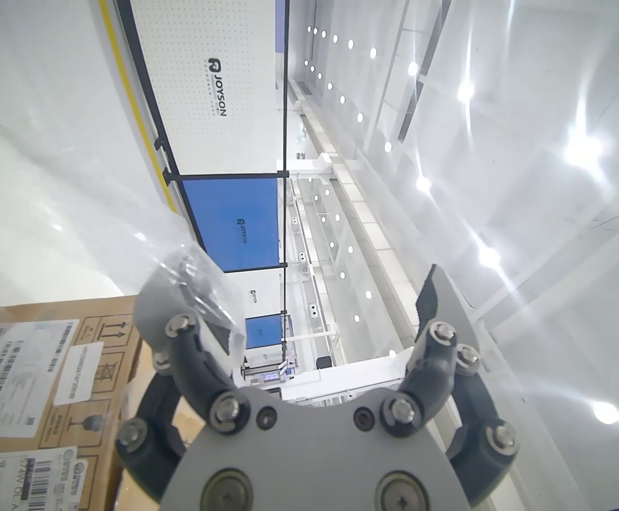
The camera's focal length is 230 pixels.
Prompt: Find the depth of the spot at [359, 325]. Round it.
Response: 10.2 meters

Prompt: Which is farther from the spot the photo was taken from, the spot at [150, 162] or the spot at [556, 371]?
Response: the spot at [556, 371]

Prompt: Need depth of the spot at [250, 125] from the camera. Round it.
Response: 2.0 meters

